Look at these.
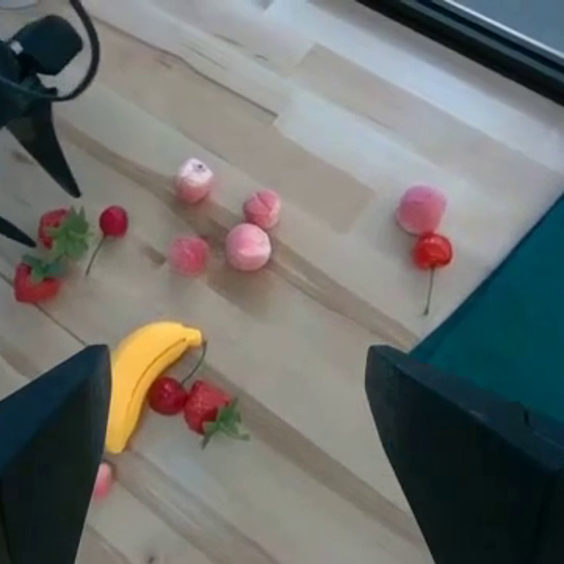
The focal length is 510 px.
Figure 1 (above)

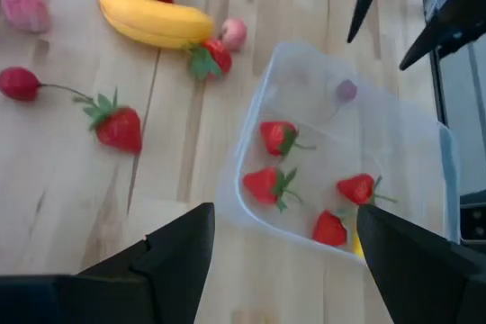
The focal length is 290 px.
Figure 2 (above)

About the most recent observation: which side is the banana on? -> left
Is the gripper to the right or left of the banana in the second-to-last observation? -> right
